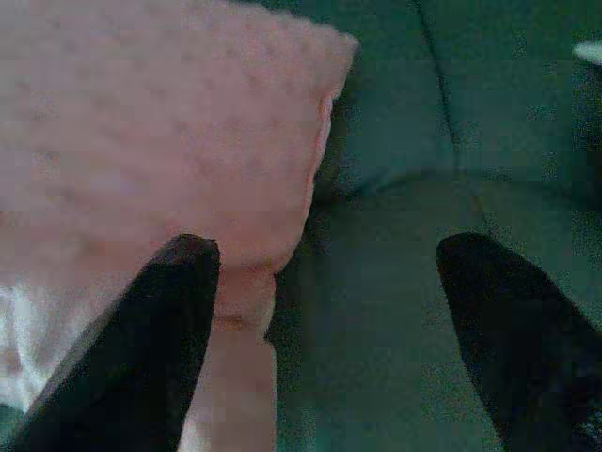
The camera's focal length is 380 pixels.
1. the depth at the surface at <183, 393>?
approx. 8 cm
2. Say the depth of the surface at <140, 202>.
approx. 15 cm
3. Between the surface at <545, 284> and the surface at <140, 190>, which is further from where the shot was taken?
the surface at <140, 190>
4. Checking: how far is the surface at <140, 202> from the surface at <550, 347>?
approx. 14 cm
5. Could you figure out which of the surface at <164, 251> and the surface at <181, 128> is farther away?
the surface at <181, 128>
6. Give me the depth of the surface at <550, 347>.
approx. 6 cm
